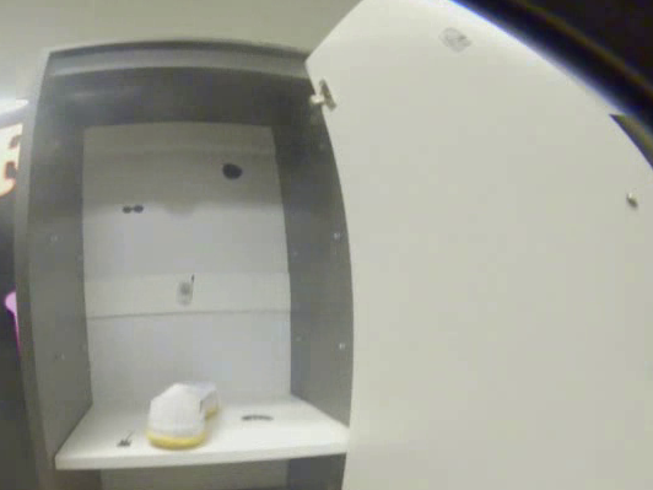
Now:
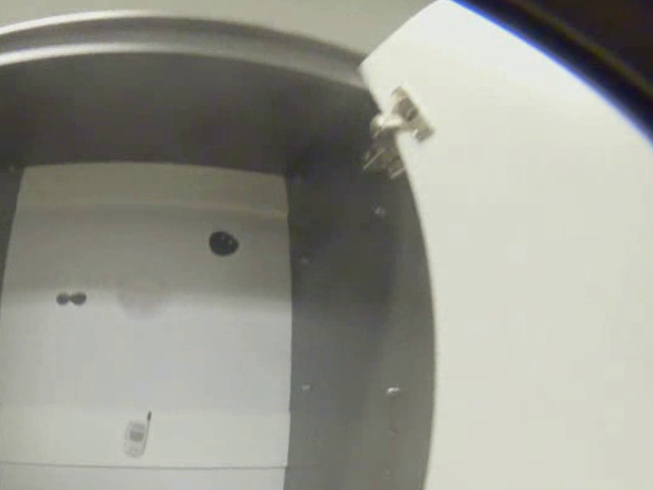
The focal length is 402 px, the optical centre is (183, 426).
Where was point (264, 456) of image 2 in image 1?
[275, 307]
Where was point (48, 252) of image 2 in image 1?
[113, 180]
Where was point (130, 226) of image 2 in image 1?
[166, 159]
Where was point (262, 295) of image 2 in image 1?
[262, 201]
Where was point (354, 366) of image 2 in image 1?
[320, 233]
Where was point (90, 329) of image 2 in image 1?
[147, 227]
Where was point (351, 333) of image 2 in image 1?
[317, 215]
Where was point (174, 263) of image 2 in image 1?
[200, 184]
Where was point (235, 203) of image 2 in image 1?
[237, 145]
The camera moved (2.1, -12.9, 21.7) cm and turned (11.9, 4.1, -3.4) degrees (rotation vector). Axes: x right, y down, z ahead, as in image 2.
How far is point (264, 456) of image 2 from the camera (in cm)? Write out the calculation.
In image 1: (275, 307)
Lens distortion: too large to triangulate
Estimated depth: about 48.6 cm
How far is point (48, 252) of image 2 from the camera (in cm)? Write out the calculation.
In image 1: (113, 180)
Lens distortion: too large to triangulate
Estimated depth: about 43.9 cm
